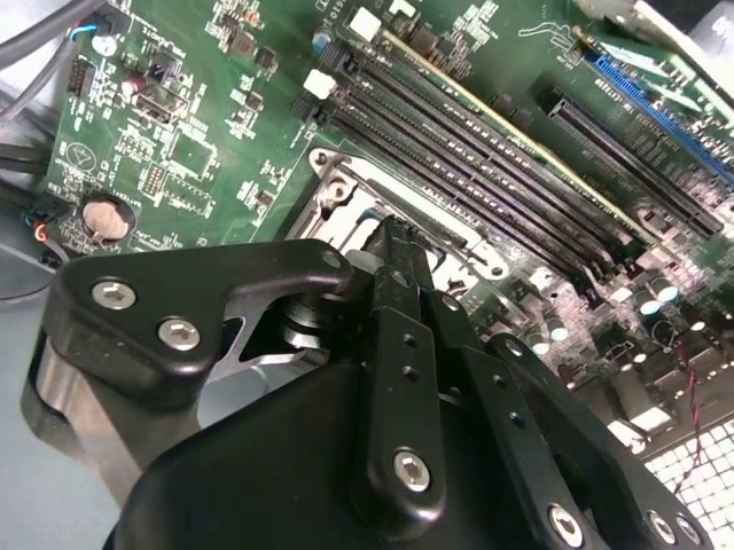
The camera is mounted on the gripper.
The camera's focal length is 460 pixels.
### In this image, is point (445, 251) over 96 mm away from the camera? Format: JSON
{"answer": true}

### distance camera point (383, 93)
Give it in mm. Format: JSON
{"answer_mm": 165}

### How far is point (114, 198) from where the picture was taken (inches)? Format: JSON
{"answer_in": 7.9}

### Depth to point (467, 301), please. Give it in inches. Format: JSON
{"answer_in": 8.7}

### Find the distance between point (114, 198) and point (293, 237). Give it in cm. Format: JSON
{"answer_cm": 8.1}

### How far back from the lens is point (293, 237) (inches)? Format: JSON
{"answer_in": 7.9}

